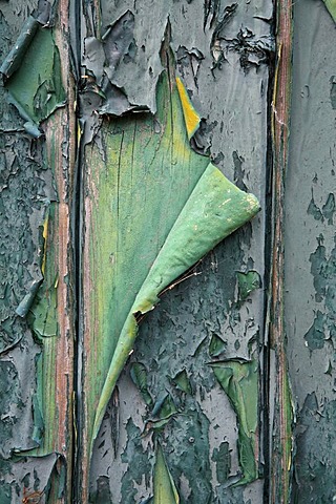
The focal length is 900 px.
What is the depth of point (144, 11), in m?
0.440
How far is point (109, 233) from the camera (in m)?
0.443
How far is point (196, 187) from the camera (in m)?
0.442
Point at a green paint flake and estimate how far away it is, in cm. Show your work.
Pixel: (152, 230)
Edge pixels: (92, 441), (174, 85)
Size in the image = sqrt((174 - 92)**2 + (441 - 85)**2) = 365 px
Actual size ~ 18.0 cm
Distance from the camera = focal length * actual size / size in the image = 900 * 18.0 / 365 = 44.4 cm
